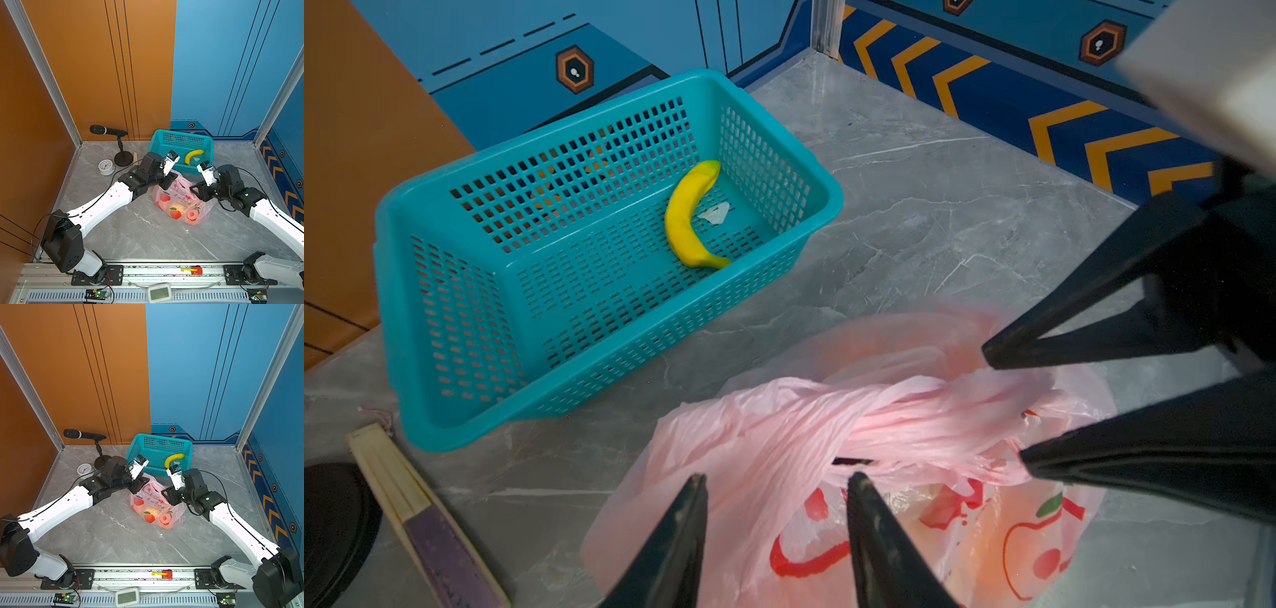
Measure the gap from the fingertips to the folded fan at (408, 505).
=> around 36.1 centimeters
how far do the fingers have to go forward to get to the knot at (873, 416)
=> around 4.8 centimeters
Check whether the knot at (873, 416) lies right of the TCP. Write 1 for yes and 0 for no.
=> 1
